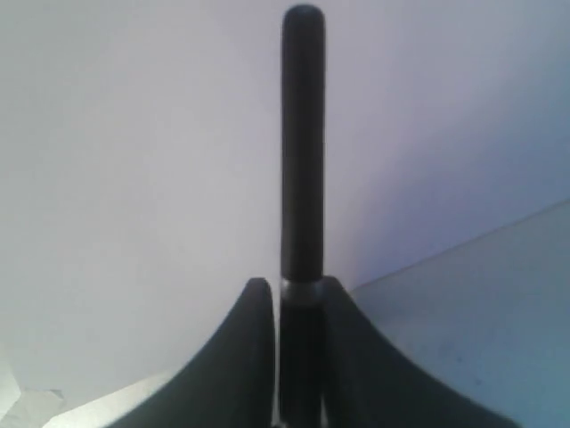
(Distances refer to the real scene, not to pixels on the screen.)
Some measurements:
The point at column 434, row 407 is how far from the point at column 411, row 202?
Taking depth into account, the point at column 411, row 202 and the point at column 434, row 407 are 6.2 cm apart.
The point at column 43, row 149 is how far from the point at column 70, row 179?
Taking depth into account, the point at column 70, row 179 and the point at column 43, row 149 are 2.0 cm apart.
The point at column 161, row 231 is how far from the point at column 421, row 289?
Taking depth into account, the point at column 421, row 289 and the point at column 161, row 231 are 9.4 cm apart.
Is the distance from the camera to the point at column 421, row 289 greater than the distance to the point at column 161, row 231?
no
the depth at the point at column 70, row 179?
In camera coordinates, the point at column 70, row 179 has a depth of 18.4 cm.
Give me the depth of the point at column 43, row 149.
The camera's distance to the point at column 43, row 149 comes out to 19.0 cm.
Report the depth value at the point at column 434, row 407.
Measured from the camera, the point at column 434, row 407 is 6.2 cm away.
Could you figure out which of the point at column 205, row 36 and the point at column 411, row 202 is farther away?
Looking at the point at column 205, row 36 and the point at column 411, row 202, the one further back is the point at column 205, row 36.
